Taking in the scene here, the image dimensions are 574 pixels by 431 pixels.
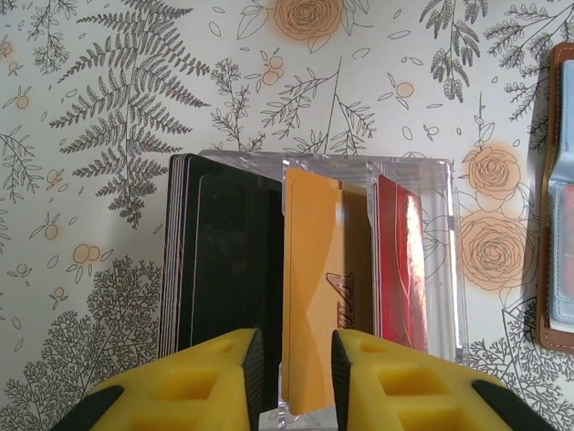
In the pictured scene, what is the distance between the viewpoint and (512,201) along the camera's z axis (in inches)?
7.14

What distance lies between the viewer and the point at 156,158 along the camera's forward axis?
0.209 metres

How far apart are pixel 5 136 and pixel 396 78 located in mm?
243

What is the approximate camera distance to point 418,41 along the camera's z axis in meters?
0.203

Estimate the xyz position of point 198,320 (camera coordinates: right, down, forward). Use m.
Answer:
(-0.029, 0.034, 0.117)

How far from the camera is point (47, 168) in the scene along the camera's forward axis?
217mm

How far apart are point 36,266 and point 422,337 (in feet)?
0.702

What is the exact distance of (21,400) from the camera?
194 millimetres

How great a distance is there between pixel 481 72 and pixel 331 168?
0.118 meters

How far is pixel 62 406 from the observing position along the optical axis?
19.0 cm

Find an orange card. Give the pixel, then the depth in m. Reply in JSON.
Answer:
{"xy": [315, 288], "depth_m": 0.136}

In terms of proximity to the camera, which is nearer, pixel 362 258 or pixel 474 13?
pixel 362 258

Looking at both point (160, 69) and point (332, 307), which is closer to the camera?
point (332, 307)

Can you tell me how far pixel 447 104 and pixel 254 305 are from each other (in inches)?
5.98

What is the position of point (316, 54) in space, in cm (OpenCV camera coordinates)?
(1.7, -9.5, 20.9)

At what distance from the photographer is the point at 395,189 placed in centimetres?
15.1

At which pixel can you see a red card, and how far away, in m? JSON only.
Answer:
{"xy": [402, 262], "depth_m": 0.150}

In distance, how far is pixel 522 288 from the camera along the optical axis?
0.174m

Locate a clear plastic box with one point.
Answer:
(415, 165)

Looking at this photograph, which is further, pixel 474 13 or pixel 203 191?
pixel 474 13
